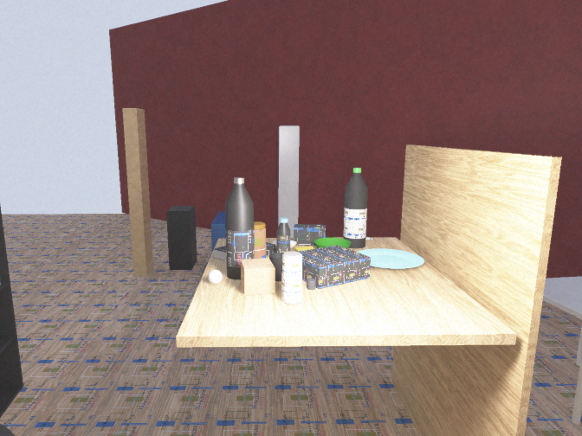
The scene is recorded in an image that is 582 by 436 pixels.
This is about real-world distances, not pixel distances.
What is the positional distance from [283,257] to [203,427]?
38.38 inches

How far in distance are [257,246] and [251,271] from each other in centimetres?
25.7

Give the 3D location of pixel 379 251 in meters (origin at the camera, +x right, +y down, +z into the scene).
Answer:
(0.331, 0.125, 1.601)

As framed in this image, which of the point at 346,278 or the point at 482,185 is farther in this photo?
the point at 346,278

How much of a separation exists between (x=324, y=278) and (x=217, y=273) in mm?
314

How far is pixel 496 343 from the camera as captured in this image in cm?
98.9

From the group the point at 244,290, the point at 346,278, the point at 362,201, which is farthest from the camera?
the point at 362,201

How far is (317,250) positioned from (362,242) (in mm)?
352

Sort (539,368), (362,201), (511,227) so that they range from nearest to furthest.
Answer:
(511,227) → (362,201) → (539,368)

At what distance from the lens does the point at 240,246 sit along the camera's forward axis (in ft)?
4.21

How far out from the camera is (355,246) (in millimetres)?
1675

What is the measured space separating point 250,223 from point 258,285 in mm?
206

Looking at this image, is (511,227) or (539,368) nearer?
(511,227)

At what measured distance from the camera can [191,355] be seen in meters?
2.20

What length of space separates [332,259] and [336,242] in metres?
0.38

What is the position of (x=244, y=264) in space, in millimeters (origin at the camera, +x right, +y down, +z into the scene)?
(-133, 133, 1206)

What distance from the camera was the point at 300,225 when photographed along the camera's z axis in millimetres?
1741

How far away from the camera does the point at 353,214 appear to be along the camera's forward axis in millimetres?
1652

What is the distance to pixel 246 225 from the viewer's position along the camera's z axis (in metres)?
1.28

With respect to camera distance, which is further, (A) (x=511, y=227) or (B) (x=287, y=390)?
(B) (x=287, y=390)

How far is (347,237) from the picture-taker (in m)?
1.68

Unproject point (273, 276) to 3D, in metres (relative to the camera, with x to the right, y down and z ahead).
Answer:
(-0.050, 0.164, 1.183)

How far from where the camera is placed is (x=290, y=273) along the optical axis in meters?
1.10
